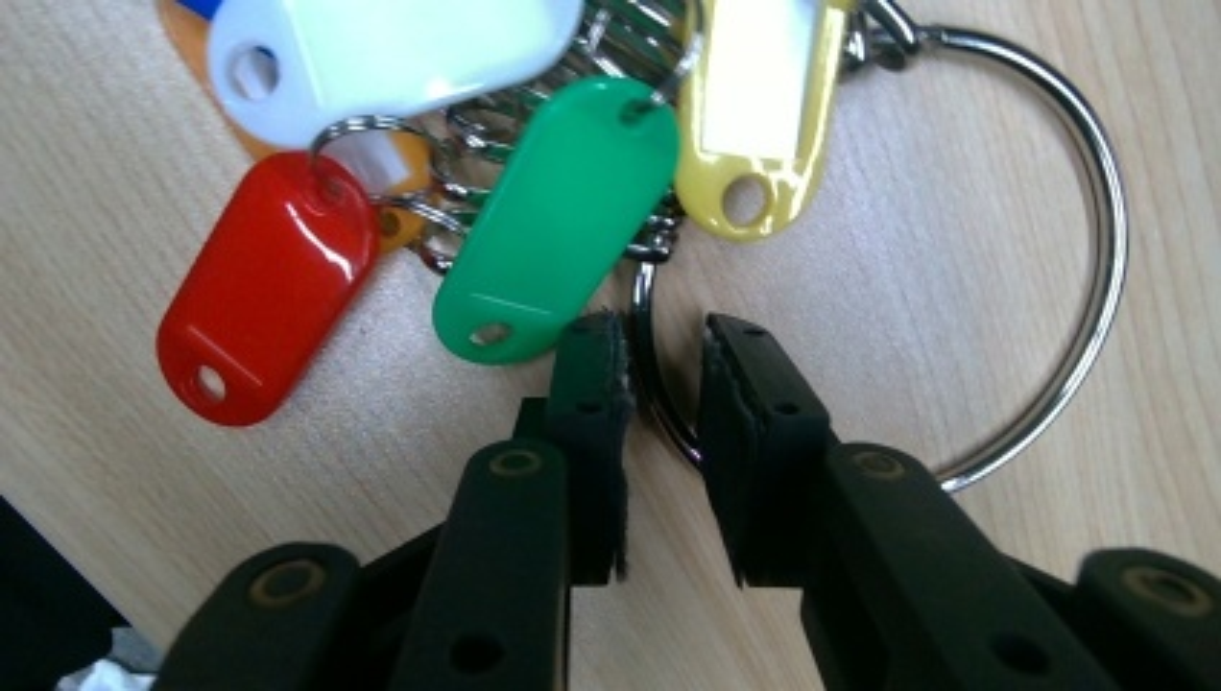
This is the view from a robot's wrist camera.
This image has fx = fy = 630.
If the items were numbered upward starting from the bottom of the picture, which of the green tag at (586, 177) or the white tag at (315, 61) gets the smaller number?
the green tag

In image coordinates where y increases downward, which object has the bigger y value: the red tag at (286, 260) or the white tag at (315, 61)?
the red tag

If I poke the right side of the green tag at (586, 177), as seen in the image, does it move closer to the white tag at (315, 61)?
yes

A hand reaching in from which edge of the photo is less likely to knock the red tag at (286, 260), left or right?
right

